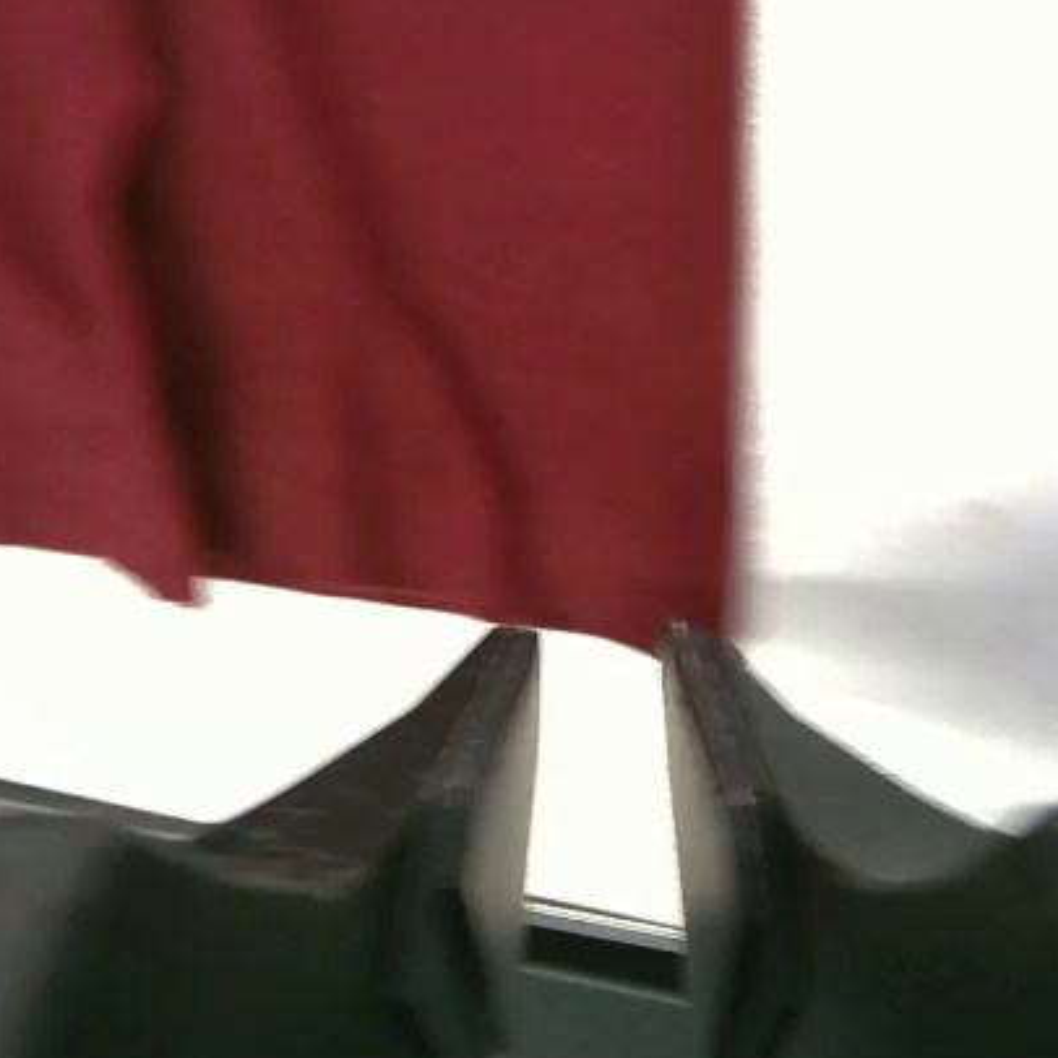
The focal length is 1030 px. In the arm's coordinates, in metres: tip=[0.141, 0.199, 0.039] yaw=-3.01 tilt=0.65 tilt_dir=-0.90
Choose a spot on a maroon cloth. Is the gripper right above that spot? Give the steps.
Maroon cloth: pixel (272, 233)
Where the gripper would land: (666, 551)
Gap right in the picture ≈ -0.074 m
Gap up in the picture ≈ 0.053 m
Picture right, in the arm's axes = (cos(yaw), sin(yaw)) = (cos(-3.01), sin(-3.01)) = (-0.991, -0.131)
Picture up, in the arm's axes = (-sin(yaw), cos(yaw)) = (0.131, -0.991)
Move = gap right · picture right + gap up · picture up = -0.074 · (-0.991, -0.131) + 0.053 · (0.131, -0.991) = (0.080, -0.043) m
Goal = tip + move = (0.141, 0.199) + (0.080, -0.043) = (0.221, 0.156) m
Distance to move = √(0.080² + (-0.043)²) = 0.091 m
Lined up (within 0.02 m)? 0.091 ≥ 0.02, so no
